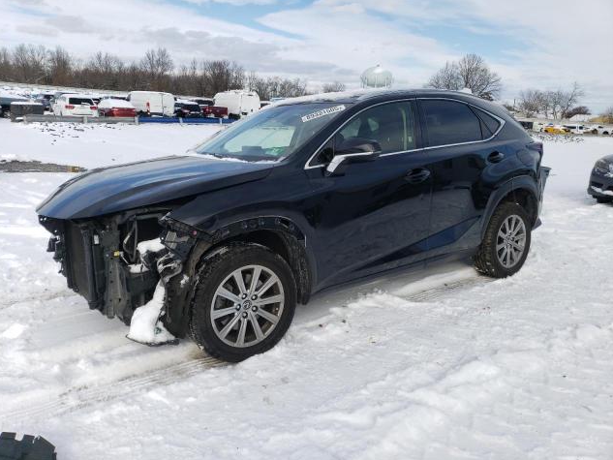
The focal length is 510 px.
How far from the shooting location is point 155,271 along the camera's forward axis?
3.12 metres

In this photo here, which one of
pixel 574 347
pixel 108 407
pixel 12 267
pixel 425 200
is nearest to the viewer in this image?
pixel 108 407

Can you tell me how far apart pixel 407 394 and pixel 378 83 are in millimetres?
5627

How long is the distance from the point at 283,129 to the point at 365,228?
1035mm

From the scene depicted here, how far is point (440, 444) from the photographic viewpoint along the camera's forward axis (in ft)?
8.27

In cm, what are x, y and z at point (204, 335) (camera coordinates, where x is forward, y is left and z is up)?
(317, 63, -65)

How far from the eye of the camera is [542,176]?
18.0ft

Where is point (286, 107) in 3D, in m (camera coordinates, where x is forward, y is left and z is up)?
(4.52, 0.18, 1.08)

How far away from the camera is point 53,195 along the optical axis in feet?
11.8

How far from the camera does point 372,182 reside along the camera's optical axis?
385cm

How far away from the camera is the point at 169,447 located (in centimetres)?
251

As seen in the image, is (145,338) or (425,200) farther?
(425,200)

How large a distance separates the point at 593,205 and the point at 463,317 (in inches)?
274

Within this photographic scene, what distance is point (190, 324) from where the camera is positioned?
3.20 metres

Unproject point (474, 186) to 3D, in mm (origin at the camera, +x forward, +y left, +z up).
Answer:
(4618, -1509, 393)

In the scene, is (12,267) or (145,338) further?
(12,267)

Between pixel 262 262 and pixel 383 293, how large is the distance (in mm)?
1610

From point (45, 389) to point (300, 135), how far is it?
2.36m

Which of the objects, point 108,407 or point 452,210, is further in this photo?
point 452,210

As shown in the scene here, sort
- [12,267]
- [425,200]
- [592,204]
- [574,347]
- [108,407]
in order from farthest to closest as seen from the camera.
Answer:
[592,204] → [12,267] → [425,200] → [574,347] → [108,407]

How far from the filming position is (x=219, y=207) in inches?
123

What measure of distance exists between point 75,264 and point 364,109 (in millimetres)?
2393

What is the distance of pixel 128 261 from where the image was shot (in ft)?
10.4
